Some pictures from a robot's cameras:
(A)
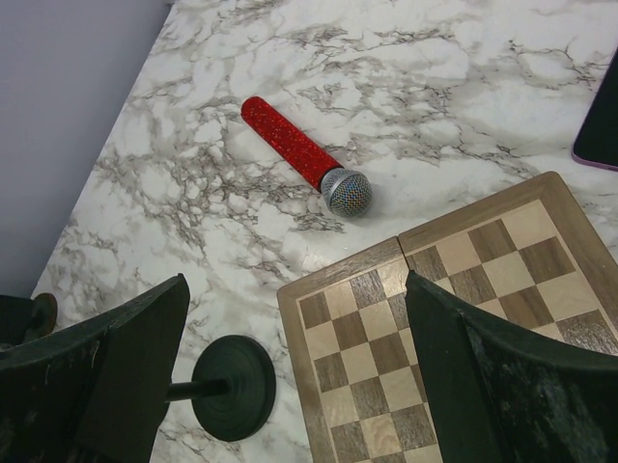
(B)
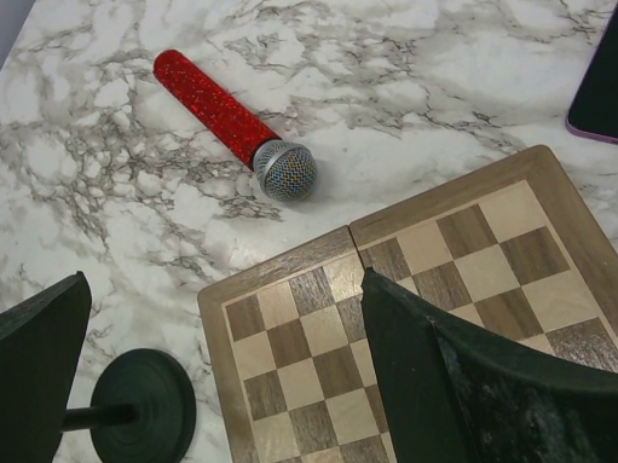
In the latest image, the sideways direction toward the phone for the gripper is right.
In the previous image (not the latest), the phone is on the right.
